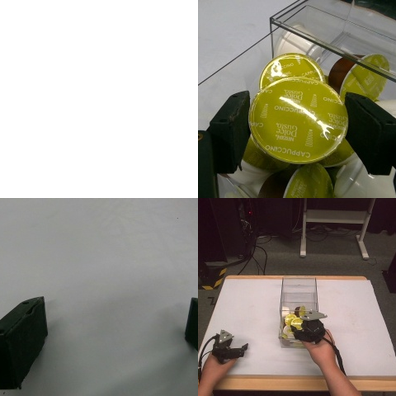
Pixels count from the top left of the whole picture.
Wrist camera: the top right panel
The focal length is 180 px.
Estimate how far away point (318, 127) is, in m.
0.09
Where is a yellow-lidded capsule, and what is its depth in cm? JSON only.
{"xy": [297, 120], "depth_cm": 8.8}
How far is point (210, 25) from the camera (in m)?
0.35
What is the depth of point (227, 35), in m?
0.33
